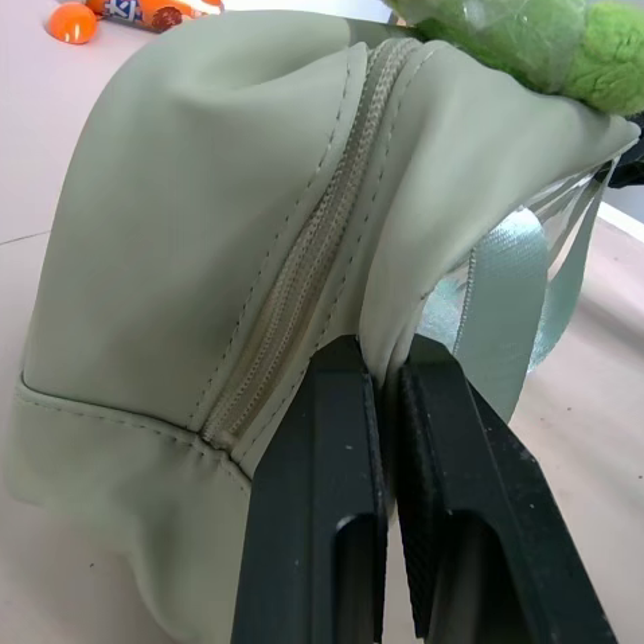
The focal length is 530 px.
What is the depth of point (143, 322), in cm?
10.8
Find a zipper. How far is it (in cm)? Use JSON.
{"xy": [281, 322], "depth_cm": 10.5}
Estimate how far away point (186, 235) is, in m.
0.10
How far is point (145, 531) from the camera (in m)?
0.12
